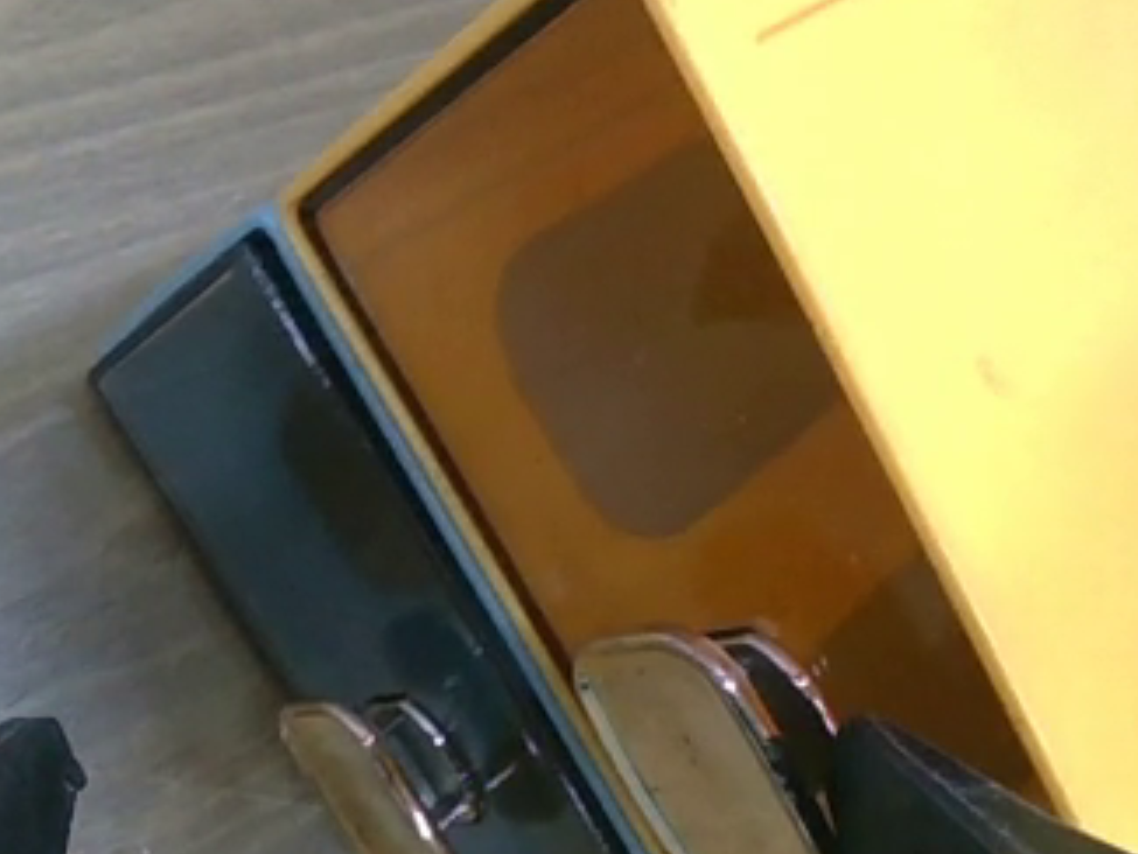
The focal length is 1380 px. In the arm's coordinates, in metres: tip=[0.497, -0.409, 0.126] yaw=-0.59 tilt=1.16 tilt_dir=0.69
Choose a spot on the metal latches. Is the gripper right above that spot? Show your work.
Metal latches: pixel (702, 768)
Spot straight below the gripper: (136, 790)
Gap right in the picture ≈ 0.024 m
Gap up in the picture ≈ -0.002 m
Picture right, in the arm's axes = (cos(yaw), sin(yaw)) = (cos(-0.59), sin(-0.59)) = (0.831, -0.556)
Picture up, in the arm's axes = (-sin(yaw), cos(yaw)) = (0.556, 0.831)
Move = gap right × picture right + gap up × picture up = 0.024 × (0.831, -0.556) + (-0.002) × (0.556, 0.831) = (0.019, -0.015) m
New position = tip + move = (0.497, -0.409) + (0.019, -0.015) = (0.516, -0.424) m
Distance to move = √(0.019² + (-0.015)²) = 0.024 m
Lined up (within 0.02 m)? 0.024 ≥ 0.02, so no
